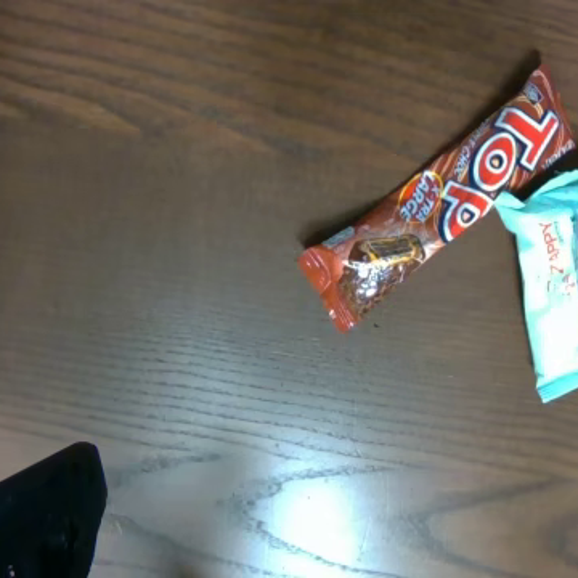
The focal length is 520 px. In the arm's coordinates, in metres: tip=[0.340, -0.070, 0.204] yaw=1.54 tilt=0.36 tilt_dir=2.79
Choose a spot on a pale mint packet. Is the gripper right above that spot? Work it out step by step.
Pale mint packet: at (575, 225)
Going straight down, the gripper lands at: (304, 306)
Offset right in the image ≈ 0.144 m
Offset up in the image ≈ 0.048 m
Image right, in the arm's axes = (cos(yaw), sin(yaw)) = (cos(1.54), sin(1.54)) = (0.031, 1.000)
Image up, in the arm's axes = (-sin(yaw), cos(yaw)) = (-1.000, 0.031)
Move = offset right × image right + offset up × image up = 0.144 × (0.031, 1.000) + 0.048 × (-1.000, 0.031) = (-0.044, 0.145) m
New position = tip + move = (0.340, -0.070) + (-0.044, 0.145) = (0.296, 0.075) m
Distance to move = √((-0.044)² + 0.145²) = 0.152 m
Lined up (within 0.02 m)? 0.152 ≥ 0.02, so no
